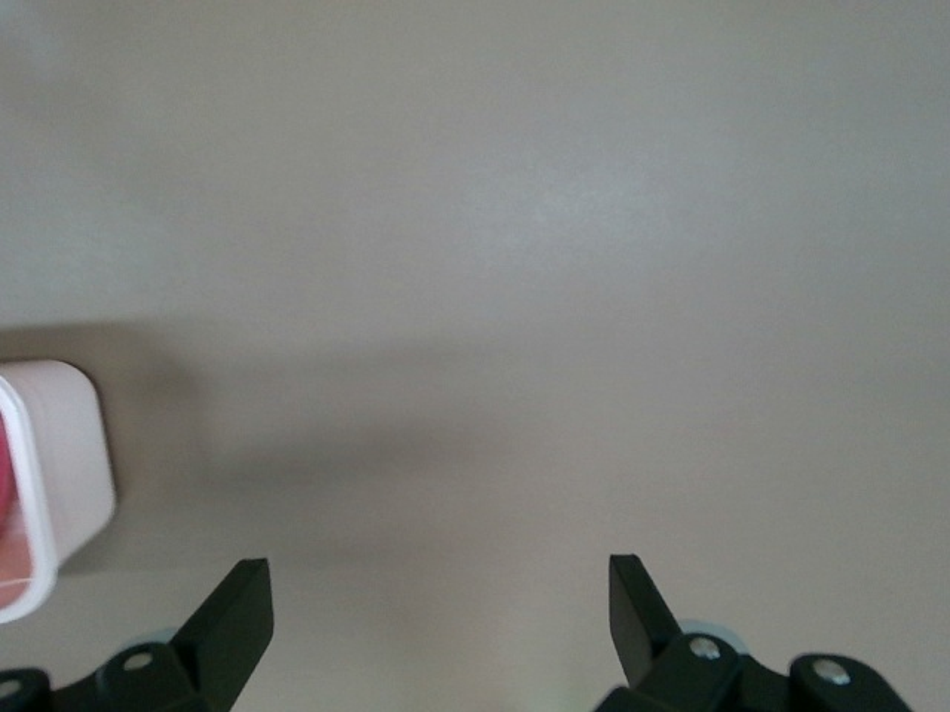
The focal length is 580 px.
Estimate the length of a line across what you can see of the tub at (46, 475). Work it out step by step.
True span ≈ 20.1 cm
Edge pixels: (58, 361), (58, 570)
Apparent span = 570 - 361 = 209 px
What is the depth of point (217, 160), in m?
0.573
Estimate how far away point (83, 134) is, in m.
0.570
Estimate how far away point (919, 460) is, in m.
0.616
